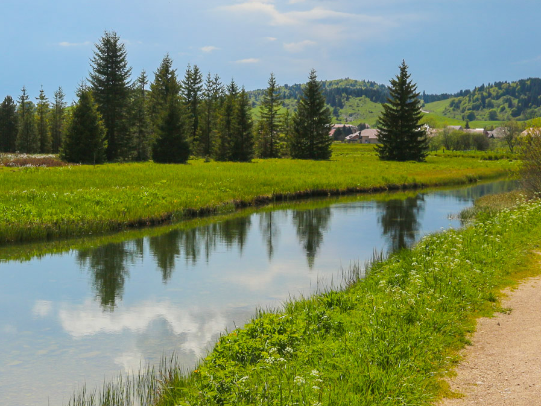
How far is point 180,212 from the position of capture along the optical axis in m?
29.0

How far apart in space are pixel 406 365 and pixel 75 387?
502 centimetres

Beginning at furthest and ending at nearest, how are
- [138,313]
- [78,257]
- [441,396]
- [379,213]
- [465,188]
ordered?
1. [465,188]
2. [379,213]
3. [78,257]
4. [138,313]
5. [441,396]

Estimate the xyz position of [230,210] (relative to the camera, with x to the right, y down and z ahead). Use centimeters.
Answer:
(-232, 43, 3276)

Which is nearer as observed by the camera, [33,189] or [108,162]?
[33,189]

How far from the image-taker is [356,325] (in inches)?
371

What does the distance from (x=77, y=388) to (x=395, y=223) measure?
2312 centimetres

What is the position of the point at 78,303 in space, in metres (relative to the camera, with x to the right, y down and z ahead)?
(-4.69, 2.46, 14.05)

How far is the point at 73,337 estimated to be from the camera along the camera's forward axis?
1167cm

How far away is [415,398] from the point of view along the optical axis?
6756 mm

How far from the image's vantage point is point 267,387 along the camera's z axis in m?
7.05

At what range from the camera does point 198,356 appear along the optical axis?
1045 centimetres

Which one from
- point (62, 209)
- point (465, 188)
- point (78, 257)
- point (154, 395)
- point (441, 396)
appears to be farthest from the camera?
point (465, 188)

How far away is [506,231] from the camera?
60.6 ft

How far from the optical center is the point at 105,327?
40.5 feet

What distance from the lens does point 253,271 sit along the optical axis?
1799 cm

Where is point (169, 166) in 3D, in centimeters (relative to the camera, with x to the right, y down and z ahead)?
(-920, -325, 5244)

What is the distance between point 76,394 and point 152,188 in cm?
2469

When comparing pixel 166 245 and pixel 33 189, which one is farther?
pixel 33 189

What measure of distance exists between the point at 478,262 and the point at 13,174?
30.7m

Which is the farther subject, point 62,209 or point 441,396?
point 62,209

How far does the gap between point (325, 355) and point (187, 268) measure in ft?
34.7

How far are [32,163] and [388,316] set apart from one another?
45.3 metres
